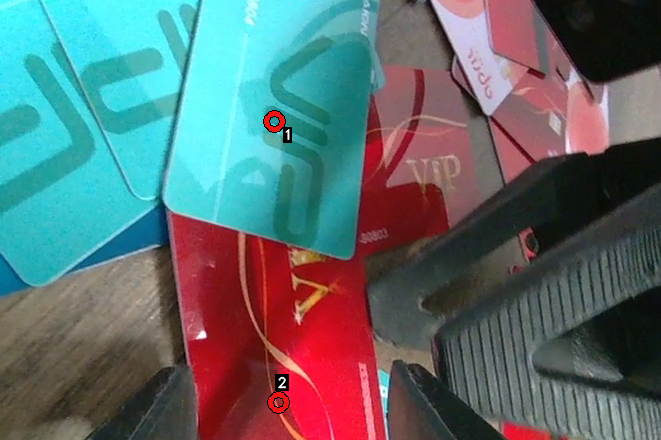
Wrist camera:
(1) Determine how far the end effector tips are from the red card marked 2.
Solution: 1.8 centimetres
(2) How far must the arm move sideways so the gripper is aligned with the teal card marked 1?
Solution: 0.4 centimetres left
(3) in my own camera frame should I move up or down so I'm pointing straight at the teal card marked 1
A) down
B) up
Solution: B
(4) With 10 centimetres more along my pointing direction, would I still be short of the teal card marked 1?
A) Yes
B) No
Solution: B
